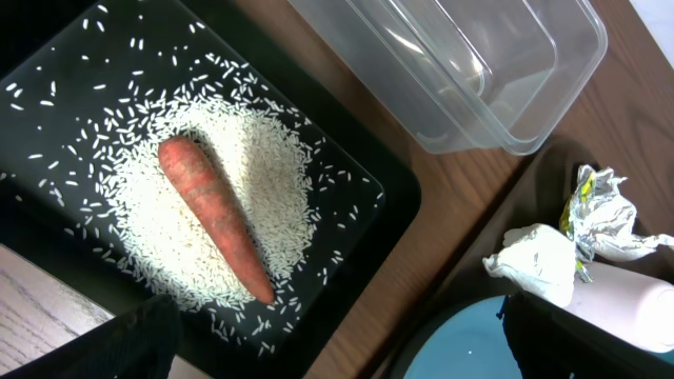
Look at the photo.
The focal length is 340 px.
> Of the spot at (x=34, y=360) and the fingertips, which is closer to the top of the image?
the fingertips
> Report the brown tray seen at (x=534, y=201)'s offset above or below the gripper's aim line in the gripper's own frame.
down by 88 millimeters
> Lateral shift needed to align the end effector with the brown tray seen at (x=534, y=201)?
right by 195 millimeters
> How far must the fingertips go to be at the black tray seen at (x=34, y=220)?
218 millimeters
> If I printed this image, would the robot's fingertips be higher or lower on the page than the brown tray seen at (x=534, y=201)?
lower
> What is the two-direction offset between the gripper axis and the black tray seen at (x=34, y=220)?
left by 187 millimeters; down by 36 millimeters
